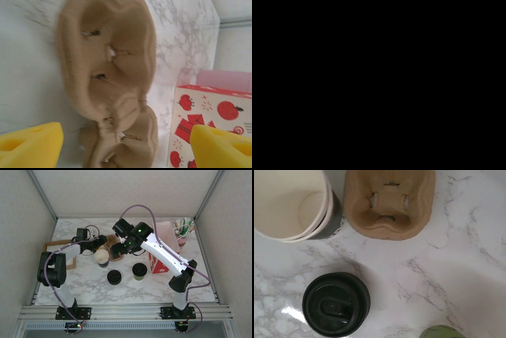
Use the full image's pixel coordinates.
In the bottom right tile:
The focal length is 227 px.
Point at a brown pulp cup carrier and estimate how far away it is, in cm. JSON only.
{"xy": [389, 195], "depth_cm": 30.5}
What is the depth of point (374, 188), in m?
0.305
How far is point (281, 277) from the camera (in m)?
0.352
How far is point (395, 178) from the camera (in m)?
0.294
